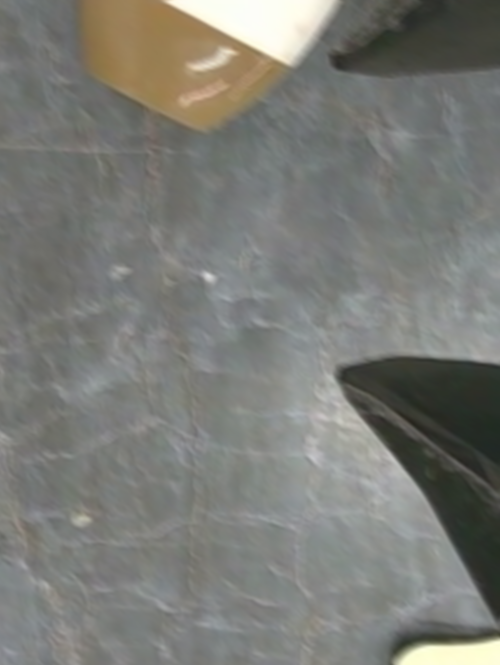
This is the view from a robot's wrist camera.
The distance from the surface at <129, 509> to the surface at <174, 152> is 10.1 cm.
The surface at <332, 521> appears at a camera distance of 28.2 cm.
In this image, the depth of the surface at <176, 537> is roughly 29.0 cm.
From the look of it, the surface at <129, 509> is 29.0 cm from the camera.
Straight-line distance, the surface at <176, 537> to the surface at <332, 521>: 4.4 cm.
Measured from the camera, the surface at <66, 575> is 29.8 cm away.
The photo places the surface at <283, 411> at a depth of 27.6 cm.
